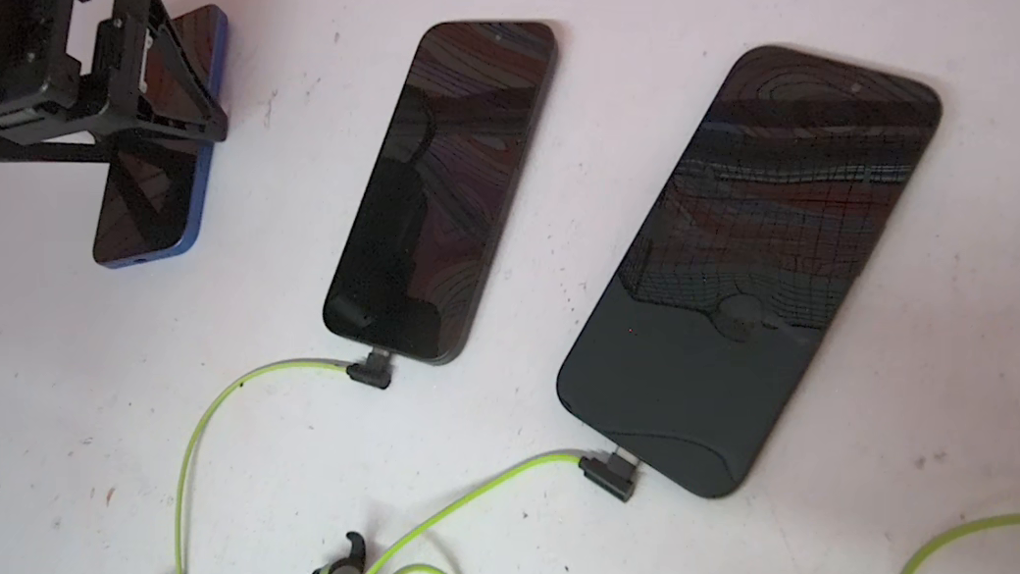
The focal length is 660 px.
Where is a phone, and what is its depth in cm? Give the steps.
Position in the image: (444, 174)
Edges: (386, 349), (492, 22)
Size in the image = sqrt((492 - 386)^2 + (349 - 22)^2) = 344 px
Actual size: about 15.0 cm
Distance = focal length * actual size / size in the image = 660 * 15.0 / 344 = 28.8 cm
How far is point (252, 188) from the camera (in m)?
0.347
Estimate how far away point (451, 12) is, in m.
0.331
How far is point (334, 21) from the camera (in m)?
0.363
